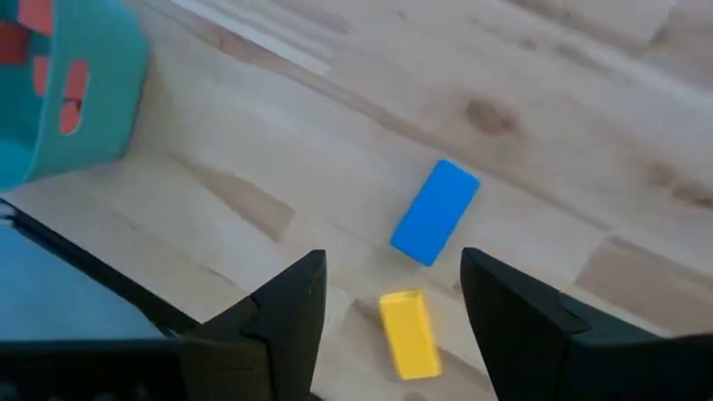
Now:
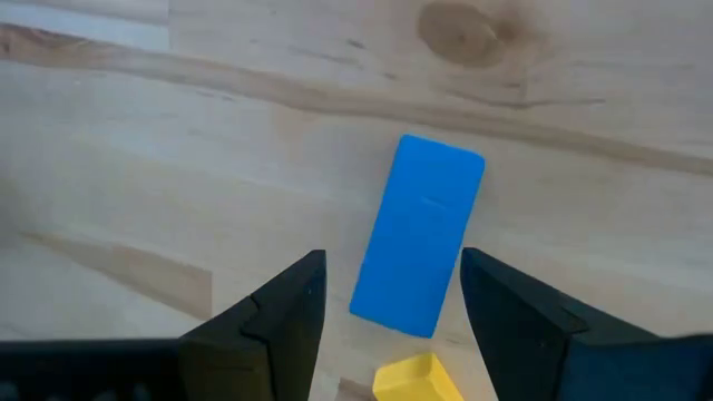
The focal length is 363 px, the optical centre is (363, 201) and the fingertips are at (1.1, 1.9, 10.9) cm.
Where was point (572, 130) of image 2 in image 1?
[526, 180]
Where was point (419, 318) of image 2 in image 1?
[427, 254]
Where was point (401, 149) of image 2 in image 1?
[438, 167]
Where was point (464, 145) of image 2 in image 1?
[472, 173]
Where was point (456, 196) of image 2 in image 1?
[461, 197]
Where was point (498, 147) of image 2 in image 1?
[488, 179]
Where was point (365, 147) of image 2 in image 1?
[416, 159]
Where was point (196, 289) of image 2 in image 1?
[279, 219]
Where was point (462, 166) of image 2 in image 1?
[469, 183]
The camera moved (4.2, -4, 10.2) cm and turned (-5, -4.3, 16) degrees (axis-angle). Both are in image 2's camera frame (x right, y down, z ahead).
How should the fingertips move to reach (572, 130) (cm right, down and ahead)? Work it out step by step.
In image 1: (526, 180)
Lens distortion: small
With the camera's turn undone = (526, 180) rotated by (5, 4.3, -16) degrees = (545, 96)
Shift in y = 96 - 130 = -34 px
Pixels from centre = 96 - 201 = -105 px
Depth = (focal length × move down - pixels from centre × move ahead) / shift = (363 × (-4) - (-105) × 10.2) / (-34) = (-1452 - (-1071)) / (-34) = -381 / (-34) = 11.2 cm
Right of the camera = (x - centre x) × depth / focal length = (572 - 363) × 11.2 / 363 = 6.4 cm
Down from the camera = (y - centre y) × depth / focal length = (130 - 201) × 11.2 / 363 = -2.2 cm
Offset = (right, down, depth) - fingertips = (6.4, -2.2, 11.2) - (1.1, 1.9, 10.9) = (5.3, -4.1, 0.3) cm
Between the fingers? no
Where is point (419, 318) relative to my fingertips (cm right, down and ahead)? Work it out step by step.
In image 1: (427, 254)
Lens distortion: small
With the camera's turn undone = (427, 254) rotated by (5, 4.3, -16) degrees = (463, 199)
Shift in y = 199 - 318 = -119 px
Pixels from centre = 199 - 201 = -2 px
Depth = (focal length × move down - pixels from centre × move ahead) / shift = (363 × (-4) - (-2) × 10.2) / (-119) = (-1452 - (-20.4)) / (-119) = -1431.6 / (-119) = 12.0 cm
Right of the camera = (x - centre x) × depth / focal length = (419 - 363) × 12.0 / 363 = 1.9 cm
Down from the camera = (y - centre y) × depth / focal length = (318 - 201) × 12.0 / 363 = 3.9 cm
Offset = (right, down, depth) - fingertips = (1.9, 3.9, 12.0) - (1.1, 1.9, 10.9) = (0.8, 2.0, 1.1) cm
Between the fingers? no
